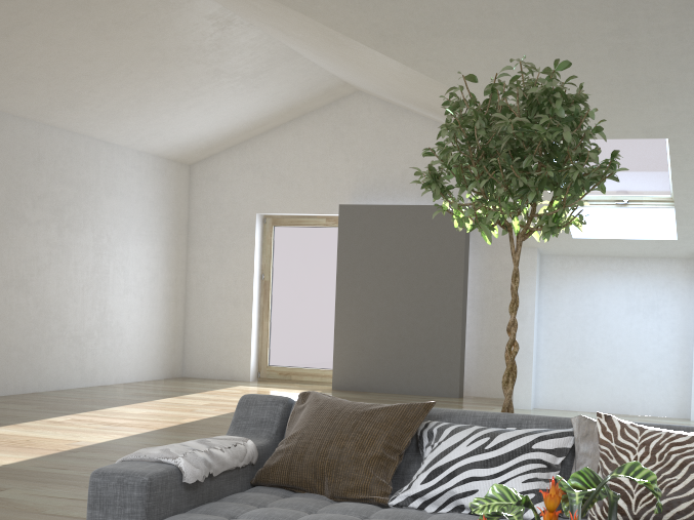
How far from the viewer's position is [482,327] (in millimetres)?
10695

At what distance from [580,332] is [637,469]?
8269mm

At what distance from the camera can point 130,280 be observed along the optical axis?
37.1 feet

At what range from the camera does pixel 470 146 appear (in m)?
3.42

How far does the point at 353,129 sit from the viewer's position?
37.8 ft

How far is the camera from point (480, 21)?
6364 mm

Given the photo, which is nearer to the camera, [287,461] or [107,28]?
[287,461]

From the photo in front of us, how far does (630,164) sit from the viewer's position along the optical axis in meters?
8.33

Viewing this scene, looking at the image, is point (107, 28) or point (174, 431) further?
point (107, 28)

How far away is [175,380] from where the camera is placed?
465 inches

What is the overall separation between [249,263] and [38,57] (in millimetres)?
4047

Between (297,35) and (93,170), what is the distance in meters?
3.52

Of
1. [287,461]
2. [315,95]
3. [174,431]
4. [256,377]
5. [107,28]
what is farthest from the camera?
[256,377]

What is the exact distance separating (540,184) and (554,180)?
0.17 ft

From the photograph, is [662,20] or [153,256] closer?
[662,20]

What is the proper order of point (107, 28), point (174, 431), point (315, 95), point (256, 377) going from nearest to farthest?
1. point (174, 431)
2. point (107, 28)
3. point (315, 95)
4. point (256, 377)

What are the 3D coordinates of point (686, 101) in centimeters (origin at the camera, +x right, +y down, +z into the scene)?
(254, -120, 665)

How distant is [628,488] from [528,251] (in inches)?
282

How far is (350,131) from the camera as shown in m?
11.5

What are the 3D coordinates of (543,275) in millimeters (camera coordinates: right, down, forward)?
(2100, 158, 9591)

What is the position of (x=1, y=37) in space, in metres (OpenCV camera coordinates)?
(-2.83, -1.83, 8.20)

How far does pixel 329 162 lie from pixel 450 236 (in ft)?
6.47

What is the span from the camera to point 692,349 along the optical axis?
891 cm
